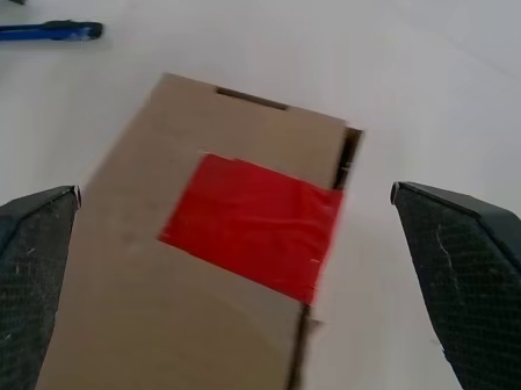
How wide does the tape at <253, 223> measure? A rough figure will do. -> The tape at <253, 223> is roughly 6 cm across.
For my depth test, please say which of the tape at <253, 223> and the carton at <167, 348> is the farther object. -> As for the tape at <253, 223> and the carton at <167, 348>, the farther away is the tape.
